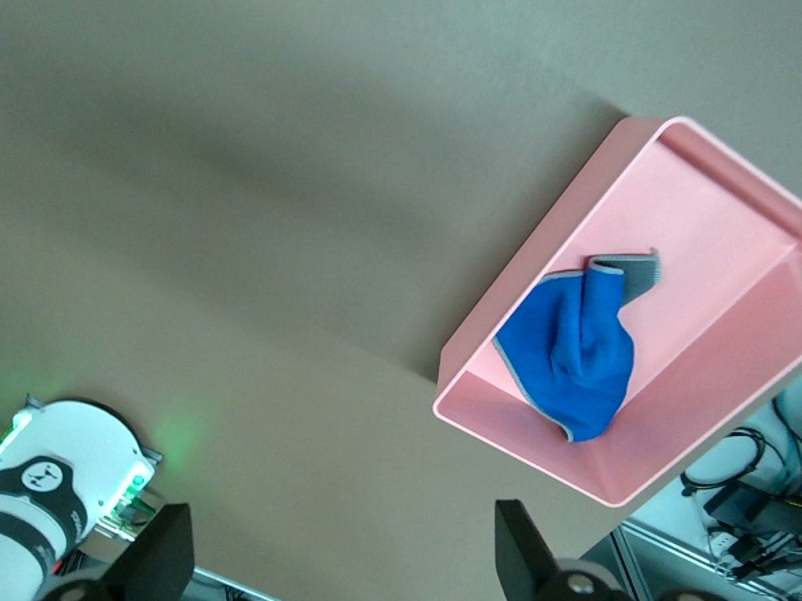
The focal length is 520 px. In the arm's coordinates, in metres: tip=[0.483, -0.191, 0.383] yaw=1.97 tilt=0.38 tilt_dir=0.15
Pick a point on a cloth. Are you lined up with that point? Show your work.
Cloth: pixel (577, 360)
Going straight down, the gripper lands at: (401, 200)
Error right in the image: about 0.184 m
Error up in the image: about -0.153 m
Image right, in the arm's axes = (cos(yaw), sin(yaw)) = (cos(1.97), sin(1.97)) = (-0.389, 0.921)
Image up, in the arm's axes = (-sin(yaw), cos(yaw)) = (-0.921, -0.389)
Move = error right * image right + error up * image up = 0.184 * (-0.389, 0.921) + (-0.153) * (-0.921, -0.389) = (0.069, 0.229) m
Target = tip + move = (0.483, -0.191) + (0.069, 0.229) = (0.552, 0.038) m
Length of the move = sqrt(0.069^2 + 0.229^2) = 0.239 m
Lined up (within 0.02 m)? 0.239 >= 0.02, so no
